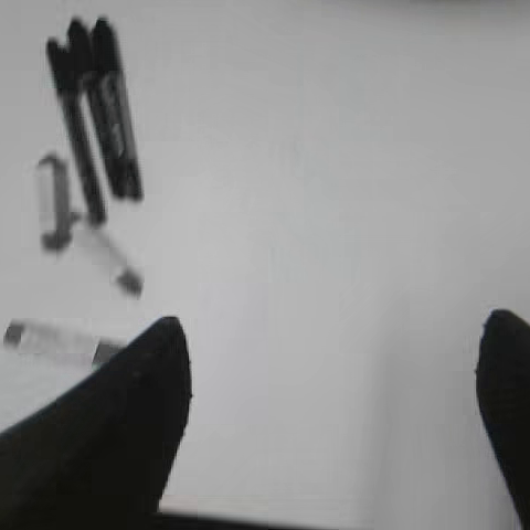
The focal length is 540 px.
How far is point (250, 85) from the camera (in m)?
0.35
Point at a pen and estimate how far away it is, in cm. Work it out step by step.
Pixel: (60, 61)
Endpoints: (55, 41), (98, 225)
Size in the image = sqrt((98 - 55)**2 + (225 - 41)**2) = 189 px
Real size ~ 12.5 cm
Depth = focal length * real size / size in the image = 540 * 12.5 / 189 = 35.7 cm
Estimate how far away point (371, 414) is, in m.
0.31
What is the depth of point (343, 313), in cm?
32.2
